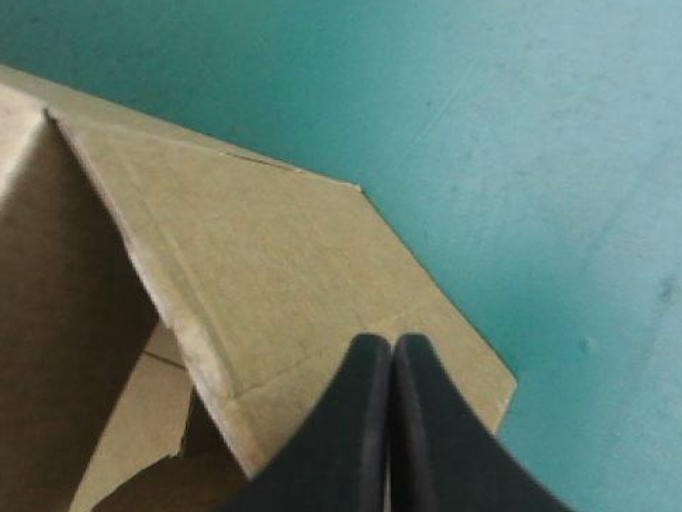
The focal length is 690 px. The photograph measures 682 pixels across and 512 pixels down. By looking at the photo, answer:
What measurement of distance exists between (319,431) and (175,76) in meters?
0.263

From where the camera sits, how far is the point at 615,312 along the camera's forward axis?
0.873ft

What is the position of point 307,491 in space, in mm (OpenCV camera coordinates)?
(-3, 24, 75)

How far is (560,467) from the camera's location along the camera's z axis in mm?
272

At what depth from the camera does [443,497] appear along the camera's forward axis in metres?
0.074

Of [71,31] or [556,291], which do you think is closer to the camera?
[556,291]

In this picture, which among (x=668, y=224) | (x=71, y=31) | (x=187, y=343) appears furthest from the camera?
(x=71, y=31)

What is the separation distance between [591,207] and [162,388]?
0.614ft

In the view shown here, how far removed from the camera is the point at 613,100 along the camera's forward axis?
0.873 feet

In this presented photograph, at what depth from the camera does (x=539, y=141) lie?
0.897 feet

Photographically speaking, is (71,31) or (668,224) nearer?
(668,224)

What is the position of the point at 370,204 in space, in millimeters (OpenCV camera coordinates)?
(12, -22, 291)

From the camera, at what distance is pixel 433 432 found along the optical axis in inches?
3.46

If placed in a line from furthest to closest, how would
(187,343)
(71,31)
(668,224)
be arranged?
(71,31)
(668,224)
(187,343)

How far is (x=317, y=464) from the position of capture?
8.1 cm

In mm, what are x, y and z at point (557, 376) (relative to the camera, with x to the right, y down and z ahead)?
(85, 47, 272)

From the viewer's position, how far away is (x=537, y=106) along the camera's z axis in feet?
0.898

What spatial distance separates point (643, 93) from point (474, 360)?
12.4cm

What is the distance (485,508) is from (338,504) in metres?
0.015

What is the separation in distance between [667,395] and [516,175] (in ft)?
0.330

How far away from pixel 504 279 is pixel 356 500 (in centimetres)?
21.4

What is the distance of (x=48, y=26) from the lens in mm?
337
